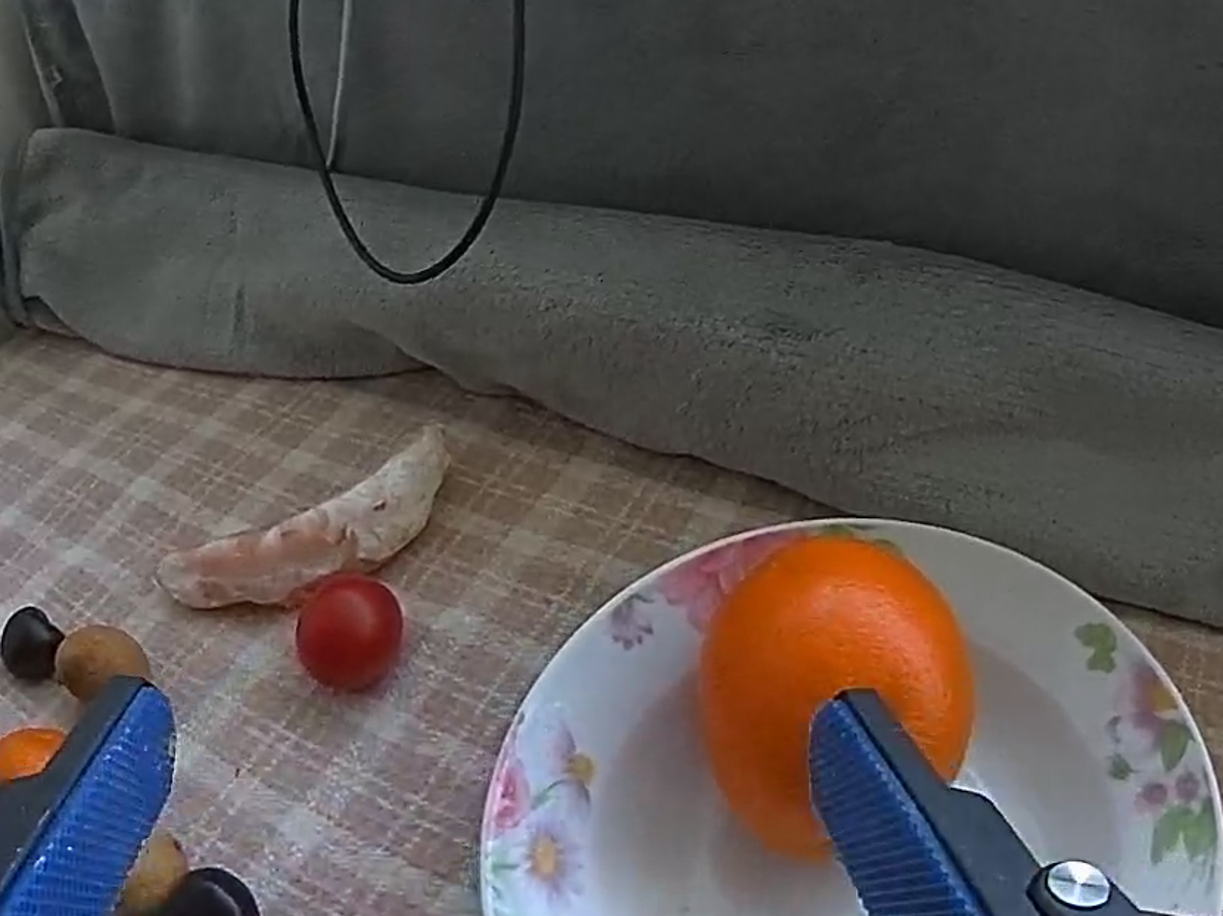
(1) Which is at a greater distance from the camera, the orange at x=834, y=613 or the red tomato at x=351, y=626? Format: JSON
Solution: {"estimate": "red tomato"}
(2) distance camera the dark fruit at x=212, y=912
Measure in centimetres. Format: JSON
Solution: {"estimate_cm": 19.5}
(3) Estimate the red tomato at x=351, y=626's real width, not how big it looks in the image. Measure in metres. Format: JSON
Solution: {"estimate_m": 0.031}
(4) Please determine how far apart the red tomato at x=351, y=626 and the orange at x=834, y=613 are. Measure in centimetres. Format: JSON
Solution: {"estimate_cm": 13.3}
